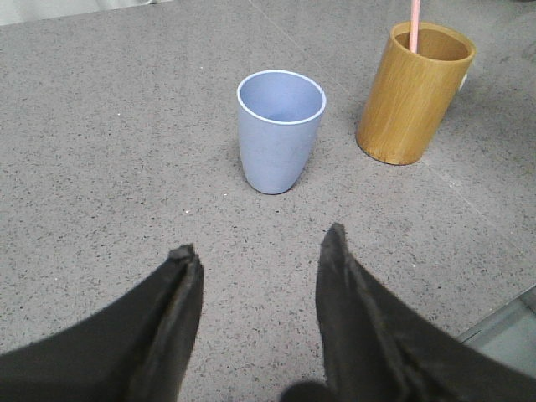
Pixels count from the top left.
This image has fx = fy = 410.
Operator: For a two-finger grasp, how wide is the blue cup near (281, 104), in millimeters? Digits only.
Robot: 69
